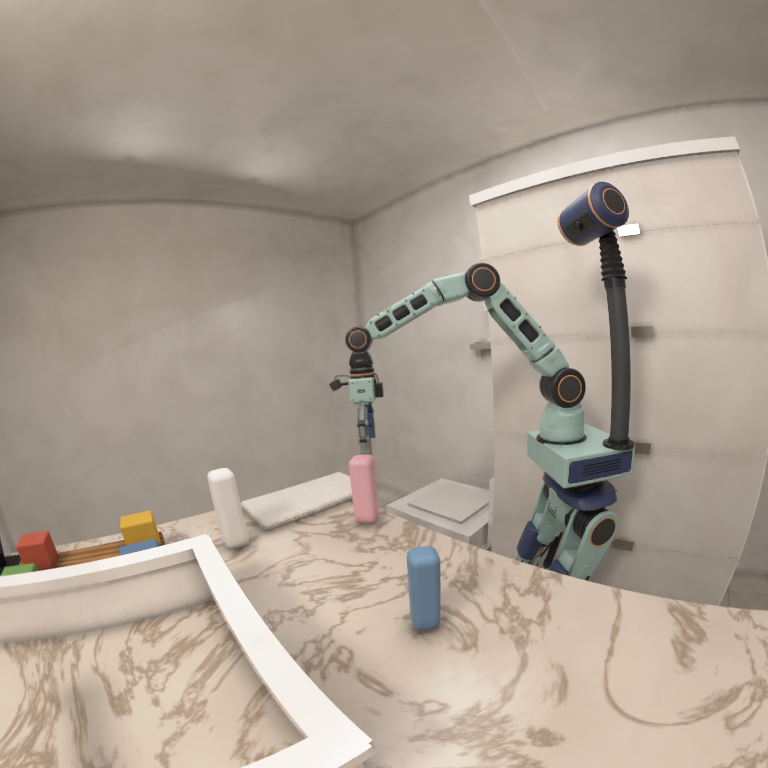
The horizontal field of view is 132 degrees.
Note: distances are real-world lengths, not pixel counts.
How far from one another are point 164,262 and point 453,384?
7.658 ft

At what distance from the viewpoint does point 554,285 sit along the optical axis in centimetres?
109.6

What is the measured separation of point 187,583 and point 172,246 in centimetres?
233.8

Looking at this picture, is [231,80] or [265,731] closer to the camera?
[265,731]

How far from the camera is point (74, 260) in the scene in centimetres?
147.1

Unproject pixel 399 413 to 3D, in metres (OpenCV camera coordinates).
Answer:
(0.136, 0.258, 2.913)

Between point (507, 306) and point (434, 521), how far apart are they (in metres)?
1.345

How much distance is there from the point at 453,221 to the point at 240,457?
2.409 metres

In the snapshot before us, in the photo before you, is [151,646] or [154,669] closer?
[154,669]

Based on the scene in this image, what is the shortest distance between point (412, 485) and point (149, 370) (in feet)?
7.716

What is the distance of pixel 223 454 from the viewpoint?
2.304 m

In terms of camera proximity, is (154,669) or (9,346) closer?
(154,669)

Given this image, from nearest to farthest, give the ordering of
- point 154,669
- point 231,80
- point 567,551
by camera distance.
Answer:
1. point 154,669
2. point 567,551
3. point 231,80

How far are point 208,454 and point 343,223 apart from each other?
7.896 feet

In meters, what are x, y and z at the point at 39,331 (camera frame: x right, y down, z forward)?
(-2.283, -0.348, 1.342)

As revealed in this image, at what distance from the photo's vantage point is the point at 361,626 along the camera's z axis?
1.618ft

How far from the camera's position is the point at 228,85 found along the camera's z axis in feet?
3.187

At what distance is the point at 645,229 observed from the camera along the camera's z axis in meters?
0.790

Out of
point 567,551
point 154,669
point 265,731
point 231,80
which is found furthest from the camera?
point 231,80

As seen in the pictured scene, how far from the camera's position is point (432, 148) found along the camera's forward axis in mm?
1778

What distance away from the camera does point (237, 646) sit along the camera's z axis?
1.381 ft

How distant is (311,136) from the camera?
154.6 cm

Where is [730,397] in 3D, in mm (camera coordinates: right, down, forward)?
(1099, 43, 647)
